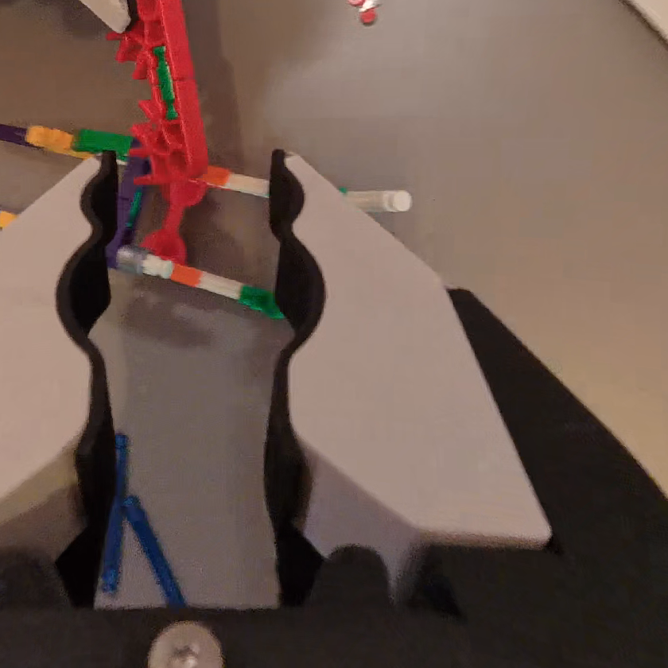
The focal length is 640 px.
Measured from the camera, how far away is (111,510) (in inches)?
9.50

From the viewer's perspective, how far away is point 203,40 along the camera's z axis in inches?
9.43

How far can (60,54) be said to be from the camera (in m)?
0.248

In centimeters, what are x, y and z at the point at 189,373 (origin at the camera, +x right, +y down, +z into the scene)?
(-5.6, 1.4, 24.1)

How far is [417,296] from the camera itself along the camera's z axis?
9.8 centimetres

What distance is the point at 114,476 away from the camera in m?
0.226

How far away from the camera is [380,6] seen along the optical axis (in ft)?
0.756

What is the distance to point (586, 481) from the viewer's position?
7.9 cm

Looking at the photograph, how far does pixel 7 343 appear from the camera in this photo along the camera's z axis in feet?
0.253

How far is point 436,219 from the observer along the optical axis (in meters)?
0.230
